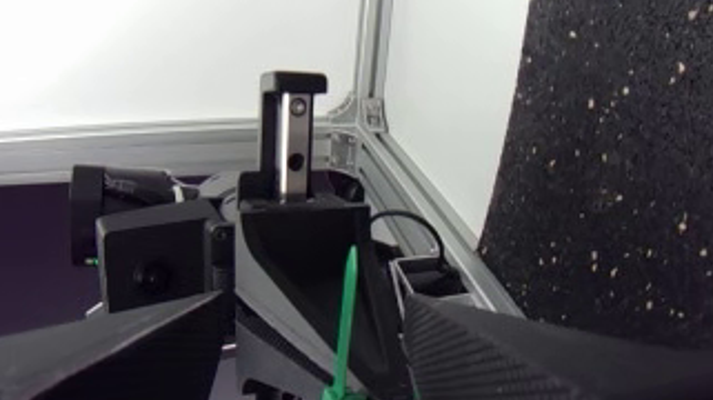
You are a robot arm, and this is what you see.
Question: Of point (252, 76) and point (456, 241), which sits deeper in the scene?
Answer: point (252, 76)

Question: How far away from the viewer does point (476, 187) sit? Measure in metres. Just the number.
Answer: 0.521

Question: Depth reading at point (616, 312)? Measure in metres. Just the number.
Answer: 0.310

Question: Tell me how much more distant point (440, 105) is than point (323, 361). Measure in metres. Just the number.
Answer: 0.454

